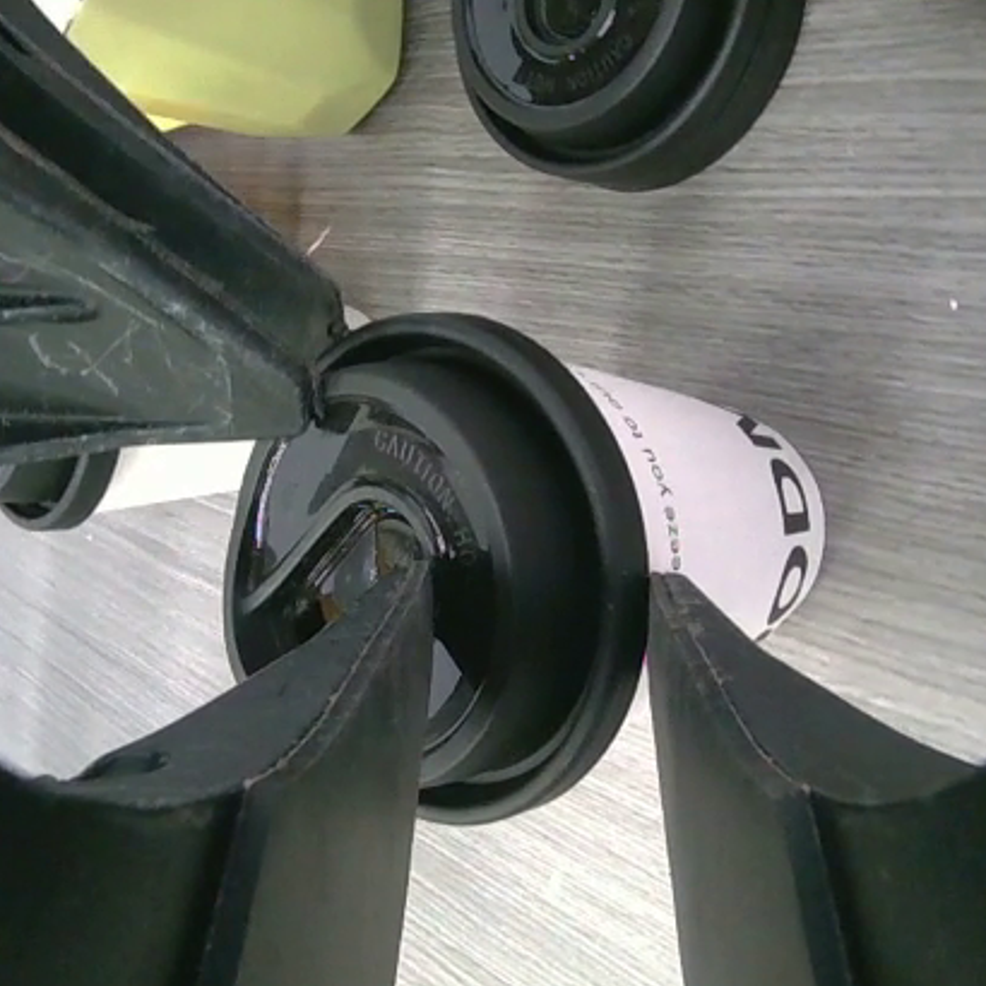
**Horizontally speaking, is the black lid at x=624, y=37 right of the tool tip?**
Yes

**how far ahead along the gripper direction is the black lid at x=624, y=37**
13.7 centimetres

